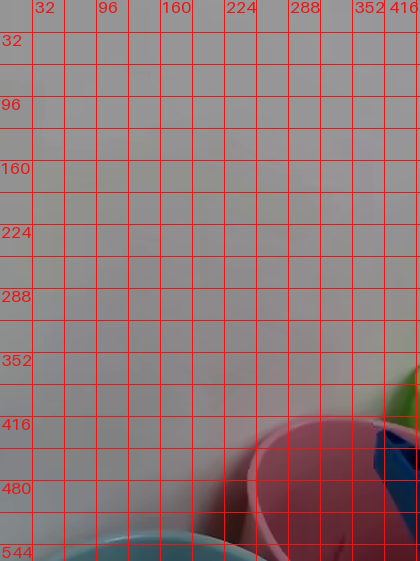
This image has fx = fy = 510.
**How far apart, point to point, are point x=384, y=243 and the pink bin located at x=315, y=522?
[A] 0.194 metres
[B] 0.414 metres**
[A] 0.194 metres

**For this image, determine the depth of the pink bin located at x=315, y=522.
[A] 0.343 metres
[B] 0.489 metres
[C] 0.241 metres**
[A] 0.343 metres

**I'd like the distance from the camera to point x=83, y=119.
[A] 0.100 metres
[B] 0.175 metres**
[B] 0.175 metres

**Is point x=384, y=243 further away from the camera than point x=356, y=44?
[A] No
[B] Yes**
[B] Yes

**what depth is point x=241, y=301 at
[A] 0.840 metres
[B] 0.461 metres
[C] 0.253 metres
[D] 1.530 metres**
[C] 0.253 metres

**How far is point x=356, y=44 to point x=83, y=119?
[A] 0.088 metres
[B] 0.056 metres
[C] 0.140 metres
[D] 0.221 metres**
[C] 0.140 metres

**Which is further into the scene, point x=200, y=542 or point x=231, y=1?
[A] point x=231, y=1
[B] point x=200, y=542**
[B] point x=200, y=542

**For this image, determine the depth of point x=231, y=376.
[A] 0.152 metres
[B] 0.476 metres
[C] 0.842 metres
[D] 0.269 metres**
[D] 0.269 metres

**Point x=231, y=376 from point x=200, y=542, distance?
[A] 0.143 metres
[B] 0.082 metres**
[B] 0.082 metres

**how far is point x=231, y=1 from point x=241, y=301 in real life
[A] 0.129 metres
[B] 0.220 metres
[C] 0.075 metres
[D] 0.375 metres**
[A] 0.129 metres

